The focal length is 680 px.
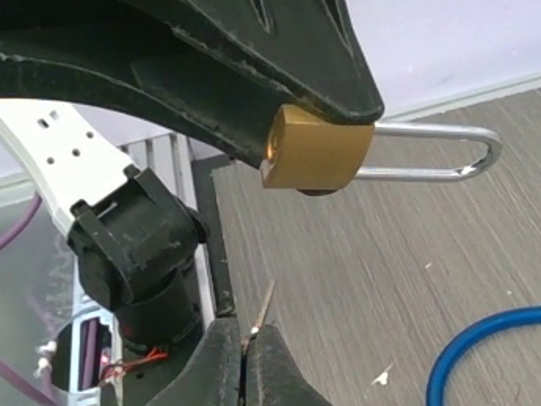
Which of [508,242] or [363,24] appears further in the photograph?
[363,24]

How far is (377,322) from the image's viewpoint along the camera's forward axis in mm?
537

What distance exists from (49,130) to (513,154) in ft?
1.433

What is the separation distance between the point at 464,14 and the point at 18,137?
54.0 centimetres

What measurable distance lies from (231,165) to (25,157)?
305 millimetres

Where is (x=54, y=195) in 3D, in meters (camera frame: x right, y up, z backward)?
(-0.147, 0.005, -0.460)

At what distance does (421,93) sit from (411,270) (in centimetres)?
34.0

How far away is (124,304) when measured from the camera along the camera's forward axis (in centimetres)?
49.1

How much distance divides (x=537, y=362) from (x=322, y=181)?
0.347 meters

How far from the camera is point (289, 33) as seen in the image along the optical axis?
0.189 meters

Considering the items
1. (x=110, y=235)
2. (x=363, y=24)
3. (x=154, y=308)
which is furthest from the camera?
(x=363, y=24)

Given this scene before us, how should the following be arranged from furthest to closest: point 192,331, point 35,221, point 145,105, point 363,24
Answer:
1. point 363,24
2. point 35,221
3. point 192,331
4. point 145,105

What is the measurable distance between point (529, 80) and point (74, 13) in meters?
0.711

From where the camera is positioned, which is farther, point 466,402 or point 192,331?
point 192,331

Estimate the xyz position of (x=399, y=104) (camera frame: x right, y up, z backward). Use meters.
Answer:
(0.158, 0.120, -0.850)

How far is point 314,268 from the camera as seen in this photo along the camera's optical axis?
598mm

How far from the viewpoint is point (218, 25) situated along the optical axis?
18.2 cm

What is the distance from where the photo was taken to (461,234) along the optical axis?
0.596 meters

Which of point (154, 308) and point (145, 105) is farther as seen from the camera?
point (154, 308)

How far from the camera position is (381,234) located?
0.616m

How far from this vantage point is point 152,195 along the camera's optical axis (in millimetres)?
481

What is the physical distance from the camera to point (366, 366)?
0.506 meters

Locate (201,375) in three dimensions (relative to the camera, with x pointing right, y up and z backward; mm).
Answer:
(-11, -28, -106)
